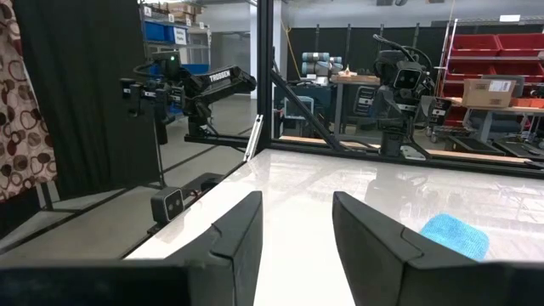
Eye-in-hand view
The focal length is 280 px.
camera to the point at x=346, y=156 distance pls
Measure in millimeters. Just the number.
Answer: 799
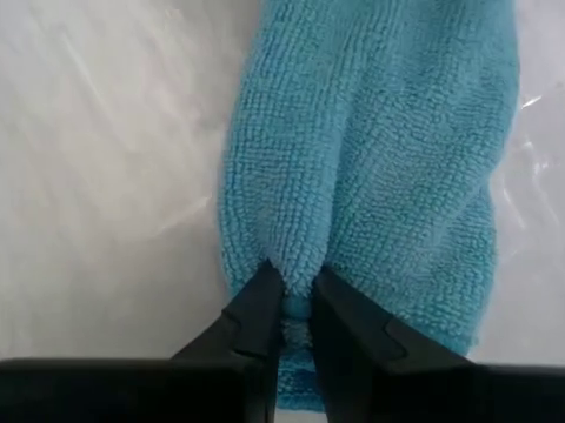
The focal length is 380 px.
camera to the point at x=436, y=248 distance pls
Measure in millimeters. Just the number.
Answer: 146
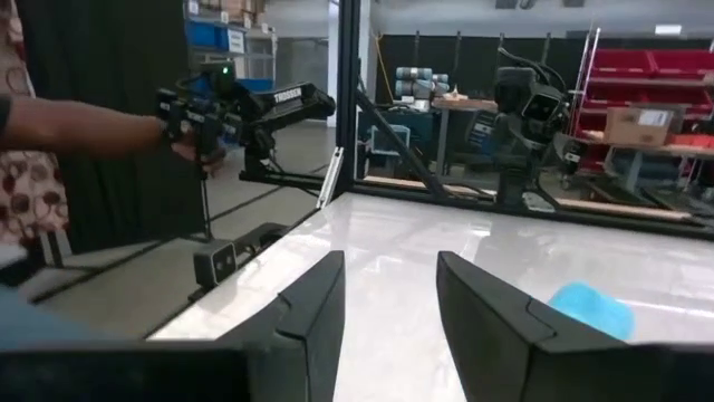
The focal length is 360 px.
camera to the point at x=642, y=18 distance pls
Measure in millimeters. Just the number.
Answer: 3821
